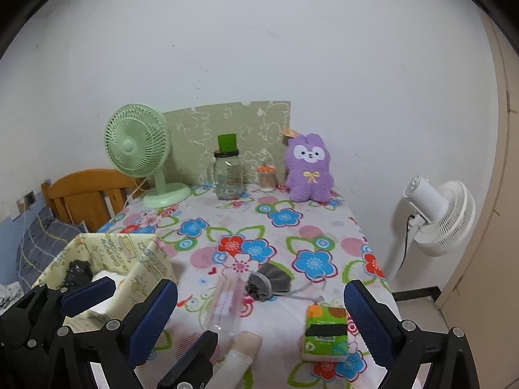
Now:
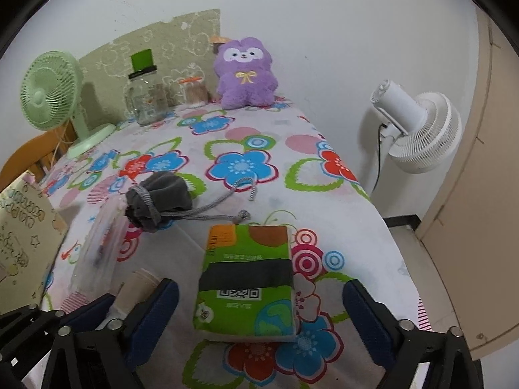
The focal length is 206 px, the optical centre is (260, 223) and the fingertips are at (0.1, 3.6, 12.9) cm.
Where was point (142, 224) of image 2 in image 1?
[259, 297]
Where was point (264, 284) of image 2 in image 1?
[336, 334]
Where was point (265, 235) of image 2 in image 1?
[335, 312]
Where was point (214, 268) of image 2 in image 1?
[313, 326]
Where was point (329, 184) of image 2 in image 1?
[367, 280]
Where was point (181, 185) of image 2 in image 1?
[287, 278]
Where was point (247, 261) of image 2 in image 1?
[328, 324]
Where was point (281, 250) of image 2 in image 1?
[343, 320]
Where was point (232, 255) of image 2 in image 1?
[321, 321]
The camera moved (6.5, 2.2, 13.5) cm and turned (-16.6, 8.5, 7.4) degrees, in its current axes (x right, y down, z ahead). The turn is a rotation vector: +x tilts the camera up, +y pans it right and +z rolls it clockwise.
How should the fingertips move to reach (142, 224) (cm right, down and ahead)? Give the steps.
Same point in image 1: (259, 297)
Lens distortion: too large to triangulate
Depth by eye ≈ 15.5 cm
Right of the camera ≈ -10.0 cm
Down from the camera ≈ 0.1 cm
From the fingertips = (right, down, depth) - fingertips = (-10.0, 0.1, 15.5) - (0.1, 3.6, 12.9) = (-10.1, -3.5, 2.6) cm
Between the fingers? no
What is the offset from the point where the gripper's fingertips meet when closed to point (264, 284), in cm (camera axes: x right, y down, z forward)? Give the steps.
Same point in image 1: (336, 334)
Lens distortion: too large to triangulate
Depth by eye ≈ 10.6 cm
Right of the camera ≈ 0.2 cm
Down from the camera ≈ 3.3 cm
From the fingertips = (right, down, depth) - fingertips = (0.2, 3.3, 10.6) - (0.1, 3.6, 12.9) = (0.1, -0.3, -2.3) cm
Between the fingers? yes
